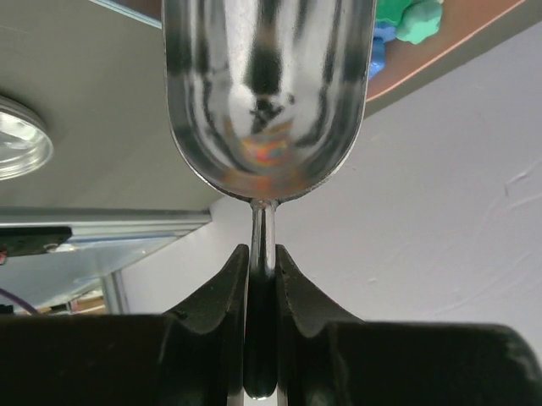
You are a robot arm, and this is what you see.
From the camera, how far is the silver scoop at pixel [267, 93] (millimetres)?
around 106 mm

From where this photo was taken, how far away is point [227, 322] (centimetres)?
around 6.9 cm

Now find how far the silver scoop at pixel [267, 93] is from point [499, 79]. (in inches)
around 13.2 in

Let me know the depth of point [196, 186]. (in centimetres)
around 38.6 cm

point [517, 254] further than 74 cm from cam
no

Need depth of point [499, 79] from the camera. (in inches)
around 13.0 in

